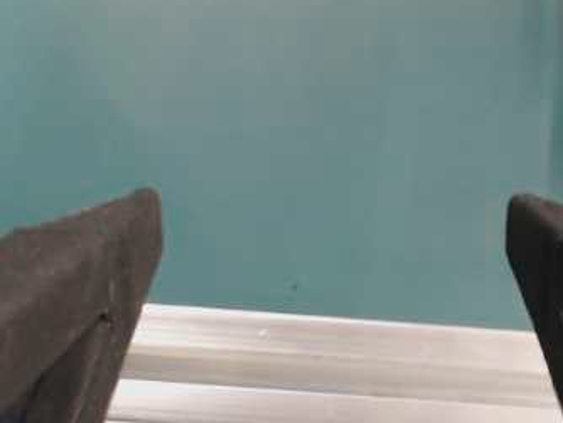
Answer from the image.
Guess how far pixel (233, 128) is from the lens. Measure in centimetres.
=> That's 31.0 centimetres.
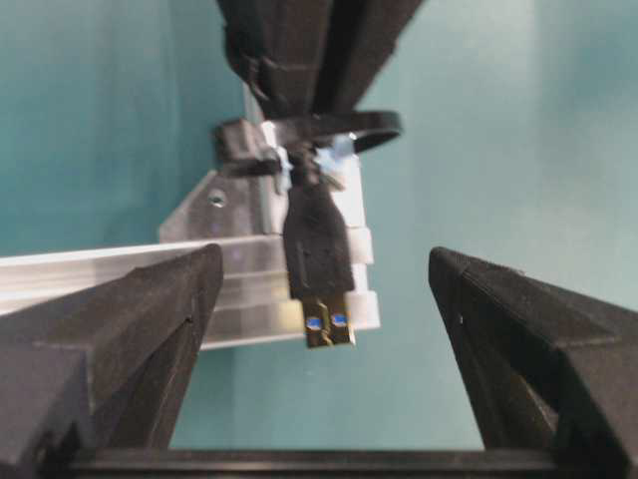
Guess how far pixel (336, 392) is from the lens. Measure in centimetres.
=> That's 21.4 centimetres.
